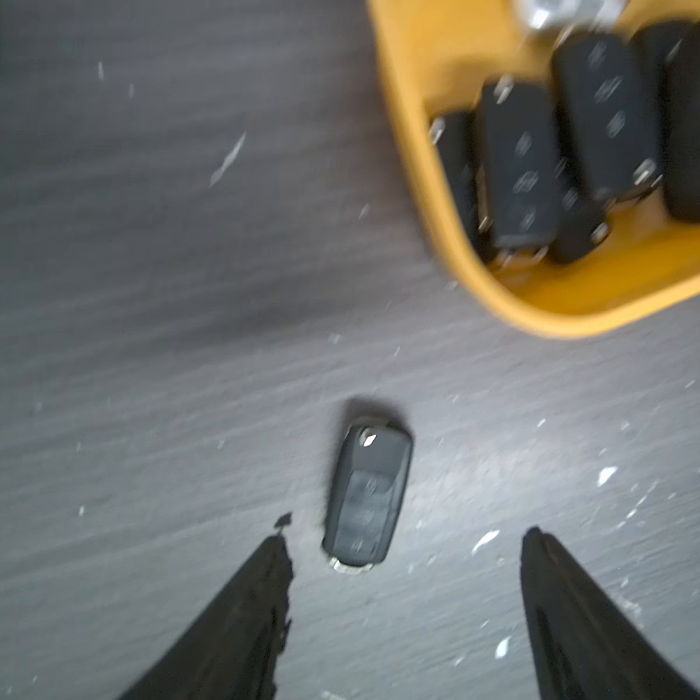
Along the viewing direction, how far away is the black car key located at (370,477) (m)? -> 0.174 m
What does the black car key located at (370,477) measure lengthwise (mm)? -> 68 mm
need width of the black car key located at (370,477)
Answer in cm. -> 3.2 cm
